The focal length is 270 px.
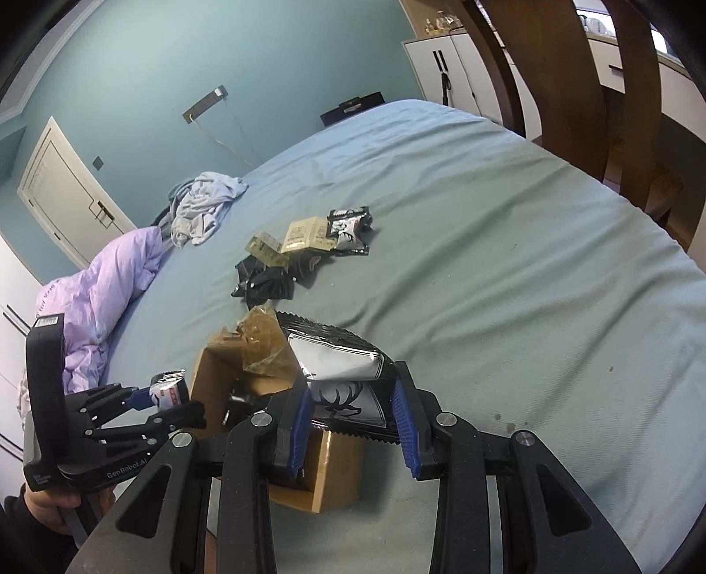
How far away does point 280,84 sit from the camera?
131.6 cm

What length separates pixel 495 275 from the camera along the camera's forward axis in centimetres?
26.1

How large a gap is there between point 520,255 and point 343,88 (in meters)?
1.735

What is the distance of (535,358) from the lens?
0.194 meters

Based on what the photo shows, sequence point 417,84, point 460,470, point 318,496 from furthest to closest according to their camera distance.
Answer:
point 417,84 → point 318,496 → point 460,470

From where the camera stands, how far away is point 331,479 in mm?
166

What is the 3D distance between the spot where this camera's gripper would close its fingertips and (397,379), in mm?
29

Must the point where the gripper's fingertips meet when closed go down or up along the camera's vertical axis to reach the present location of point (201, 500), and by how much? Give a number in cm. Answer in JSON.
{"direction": "down", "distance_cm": 1.9}

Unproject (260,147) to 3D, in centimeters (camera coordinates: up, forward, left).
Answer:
(103.4, 159.5, 62.0)

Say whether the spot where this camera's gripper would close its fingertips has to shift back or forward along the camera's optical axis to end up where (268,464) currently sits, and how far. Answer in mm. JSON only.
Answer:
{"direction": "back", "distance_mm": 66}

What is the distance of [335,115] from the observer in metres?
1.444

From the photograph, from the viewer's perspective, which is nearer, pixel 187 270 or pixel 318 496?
pixel 318 496

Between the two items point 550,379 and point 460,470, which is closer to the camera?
point 460,470

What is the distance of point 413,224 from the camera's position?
362 millimetres

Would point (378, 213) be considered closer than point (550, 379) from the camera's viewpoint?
No

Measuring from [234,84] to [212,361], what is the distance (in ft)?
6.110

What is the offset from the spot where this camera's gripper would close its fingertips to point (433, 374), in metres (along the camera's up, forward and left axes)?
(-0.029, 0.101, -0.071)

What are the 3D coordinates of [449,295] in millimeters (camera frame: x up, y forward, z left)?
(4, 271, -101)

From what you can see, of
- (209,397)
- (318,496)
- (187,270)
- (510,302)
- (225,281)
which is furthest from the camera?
(187,270)

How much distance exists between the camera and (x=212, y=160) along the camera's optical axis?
1595 millimetres

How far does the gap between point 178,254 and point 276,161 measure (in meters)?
0.463

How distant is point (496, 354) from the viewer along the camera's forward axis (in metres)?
0.214

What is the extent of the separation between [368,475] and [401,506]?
0.141 ft

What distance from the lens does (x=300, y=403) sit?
0.088 meters

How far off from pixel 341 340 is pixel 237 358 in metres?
0.197

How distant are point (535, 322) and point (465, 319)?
0.070 meters

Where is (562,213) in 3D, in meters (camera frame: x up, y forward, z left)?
(0.110, 0.262, -0.271)
